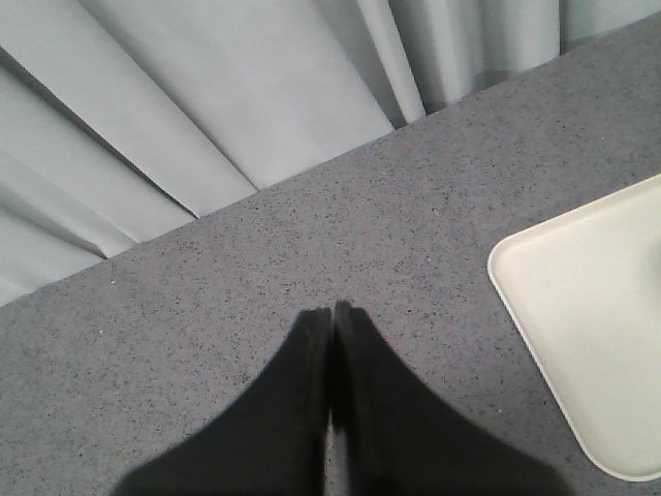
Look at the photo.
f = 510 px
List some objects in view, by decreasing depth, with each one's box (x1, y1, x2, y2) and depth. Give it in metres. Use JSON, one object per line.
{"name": "white curtain", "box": [0, 0, 661, 305], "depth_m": 0.509}
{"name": "cream plastic tray", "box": [489, 175, 661, 482], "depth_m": 0.447}

